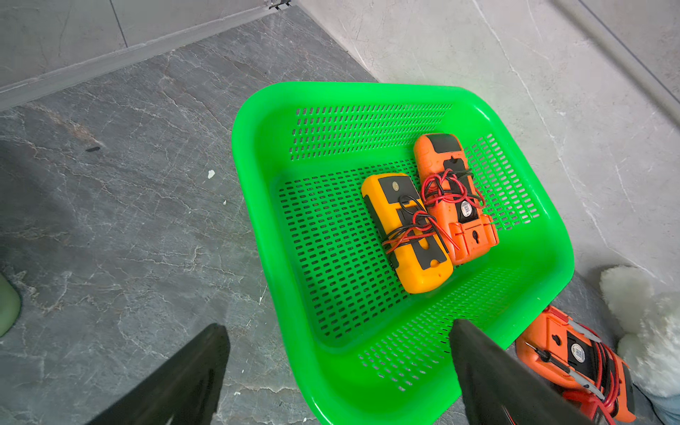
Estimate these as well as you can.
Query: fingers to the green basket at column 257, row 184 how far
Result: 11.4 cm
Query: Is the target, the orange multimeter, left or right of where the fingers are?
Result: Right
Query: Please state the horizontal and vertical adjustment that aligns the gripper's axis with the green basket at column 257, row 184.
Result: Left: 5.9 cm; up: 2.3 cm
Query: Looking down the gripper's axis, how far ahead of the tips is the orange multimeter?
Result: 21.7 cm
